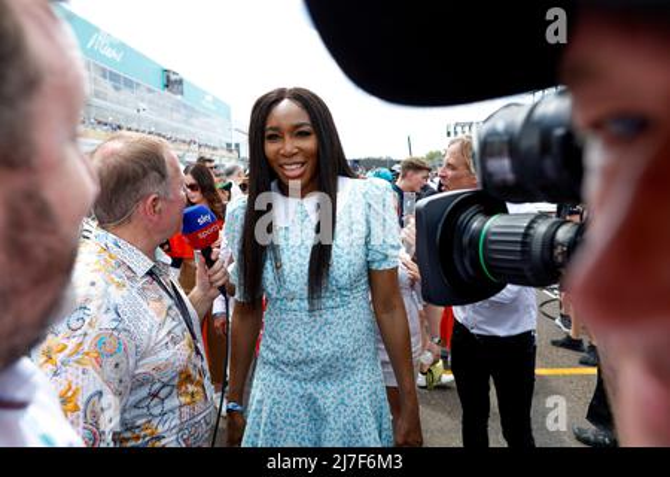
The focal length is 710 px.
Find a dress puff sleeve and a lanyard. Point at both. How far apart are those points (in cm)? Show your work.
Dress puff sleeve: pixel (235, 239), depth ≈ 163.2 cm
Lanyard: pixel (179, 307), depth ≈ 147.2 cm
Gap across the image ≈ 17.0 cm
Depth gap = 163.2 − 147.2 = 16.0 cm
Straight-line distance = √(gap across the image² + depth gap²) = √(17.0² + 16.0²) = 23.3 cm
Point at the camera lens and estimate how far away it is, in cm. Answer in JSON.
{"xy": [518, 248], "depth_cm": 90.7}
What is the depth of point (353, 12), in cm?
71.9
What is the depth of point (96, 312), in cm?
127.3
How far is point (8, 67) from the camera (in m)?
0.770
